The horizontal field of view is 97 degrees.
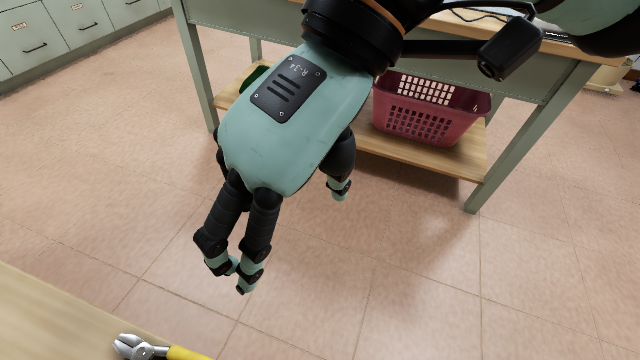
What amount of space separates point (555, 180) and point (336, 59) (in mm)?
2120

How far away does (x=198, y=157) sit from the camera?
1657mm

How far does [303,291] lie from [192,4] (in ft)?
4.345

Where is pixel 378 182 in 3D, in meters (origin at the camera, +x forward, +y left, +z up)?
(1.621, -0.335, -0.014)

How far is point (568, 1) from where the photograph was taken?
24.2 cm

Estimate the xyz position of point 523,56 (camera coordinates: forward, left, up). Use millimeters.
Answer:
(142, -102, 62)

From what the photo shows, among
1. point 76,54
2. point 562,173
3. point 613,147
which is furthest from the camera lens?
point 76,54

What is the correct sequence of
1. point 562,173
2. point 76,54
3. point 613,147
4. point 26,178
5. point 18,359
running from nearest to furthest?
point 18,359
point 26,178
point 562,173
point 613,147
point 76,54

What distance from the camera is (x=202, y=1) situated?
120.7 centimetres

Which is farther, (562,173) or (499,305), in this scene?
(562,173)

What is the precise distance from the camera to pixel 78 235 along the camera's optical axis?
1.287m

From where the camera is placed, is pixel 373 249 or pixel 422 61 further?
pixel 373 249

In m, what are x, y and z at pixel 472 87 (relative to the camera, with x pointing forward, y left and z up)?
(1.072, -0.577, 0.350)

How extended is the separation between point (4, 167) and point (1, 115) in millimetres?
537

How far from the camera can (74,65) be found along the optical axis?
2221 mm

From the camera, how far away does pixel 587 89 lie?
2.515 meters

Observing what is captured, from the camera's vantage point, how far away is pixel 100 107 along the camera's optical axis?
6.236 feet

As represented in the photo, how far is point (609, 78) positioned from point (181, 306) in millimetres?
3511

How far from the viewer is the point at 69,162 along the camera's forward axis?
1.568 metres

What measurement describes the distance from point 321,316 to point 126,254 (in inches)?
35.03

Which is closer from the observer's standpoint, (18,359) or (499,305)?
(18,359)

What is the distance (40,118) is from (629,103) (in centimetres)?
443.8

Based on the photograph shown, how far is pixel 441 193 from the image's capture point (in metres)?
1.598
